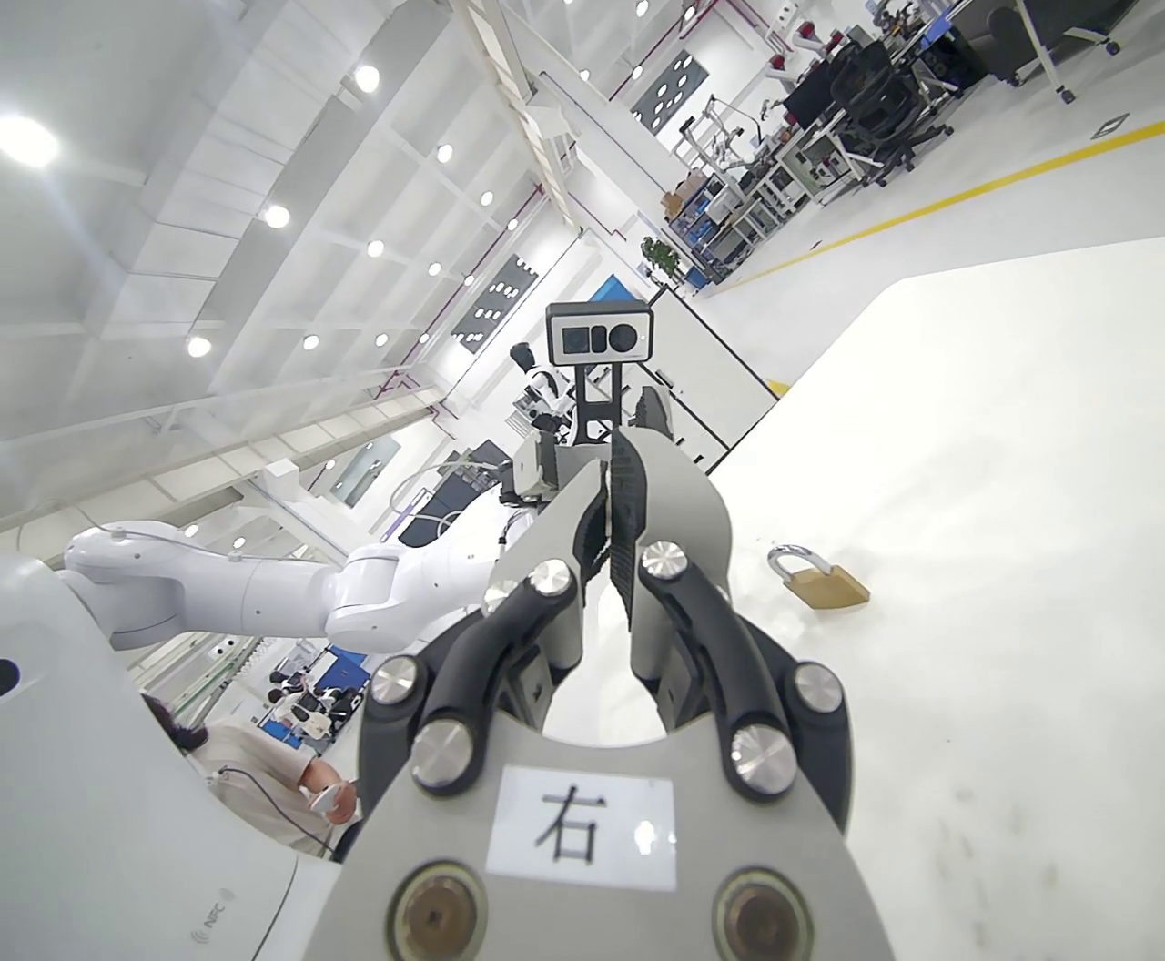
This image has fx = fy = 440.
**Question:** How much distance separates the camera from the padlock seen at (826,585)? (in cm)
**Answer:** 28.8 centimetres

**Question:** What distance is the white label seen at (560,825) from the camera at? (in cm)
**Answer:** 5.8 centimetres

